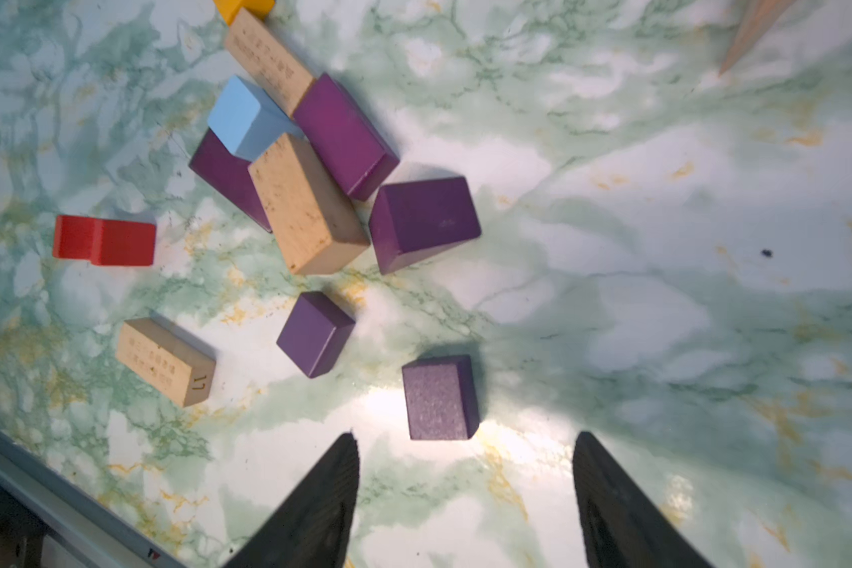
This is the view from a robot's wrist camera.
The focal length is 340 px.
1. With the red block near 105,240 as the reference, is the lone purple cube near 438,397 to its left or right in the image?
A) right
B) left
A) right
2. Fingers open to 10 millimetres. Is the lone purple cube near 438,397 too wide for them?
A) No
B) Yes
B) Yes
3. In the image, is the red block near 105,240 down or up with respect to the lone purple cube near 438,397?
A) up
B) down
A) up
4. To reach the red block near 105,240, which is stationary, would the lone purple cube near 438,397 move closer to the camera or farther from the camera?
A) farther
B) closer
A) farther
